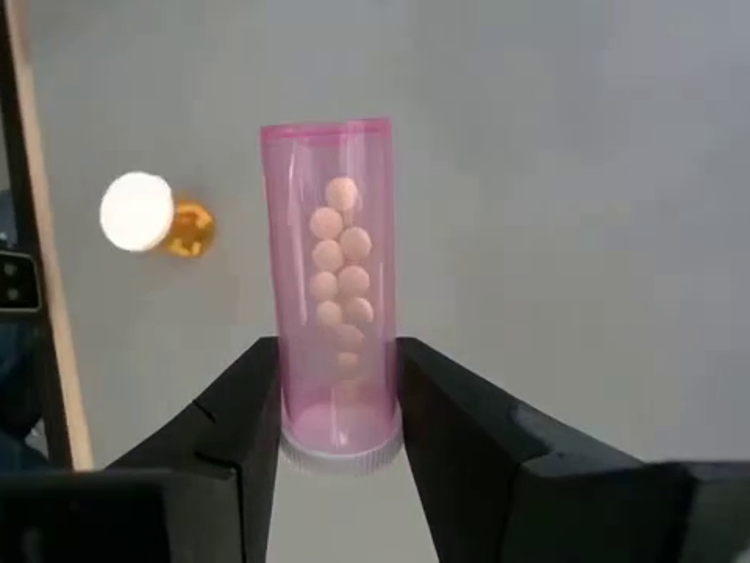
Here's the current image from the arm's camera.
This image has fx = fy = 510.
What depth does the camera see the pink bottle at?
8.3 cm
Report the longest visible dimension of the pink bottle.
6.3 cm
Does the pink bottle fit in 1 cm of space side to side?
no
